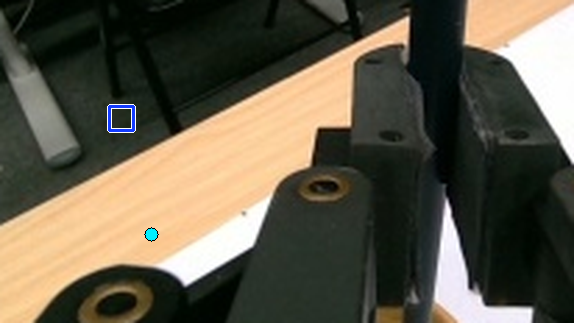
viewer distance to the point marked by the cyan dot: 0.35 metres
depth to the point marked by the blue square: 1.46 metres
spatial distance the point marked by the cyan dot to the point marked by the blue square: 1.16 metres
